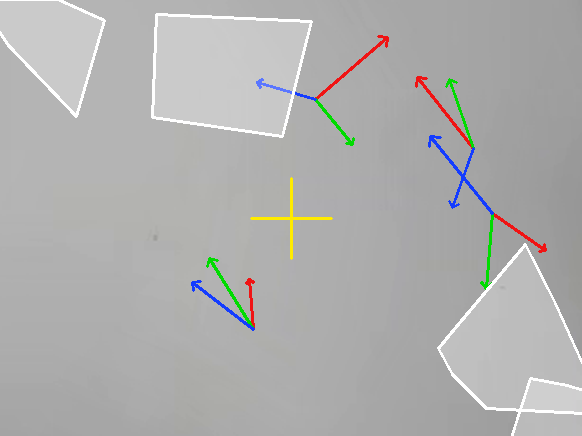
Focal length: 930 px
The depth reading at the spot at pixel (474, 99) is 22.3 inches.
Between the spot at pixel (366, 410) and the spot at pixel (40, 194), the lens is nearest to the spot at pixel (366, 410).
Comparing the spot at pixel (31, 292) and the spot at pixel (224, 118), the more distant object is the spot at pixel (224, 118).
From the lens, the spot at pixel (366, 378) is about 16.5 inches away.
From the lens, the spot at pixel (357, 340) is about 17.1 inches away.
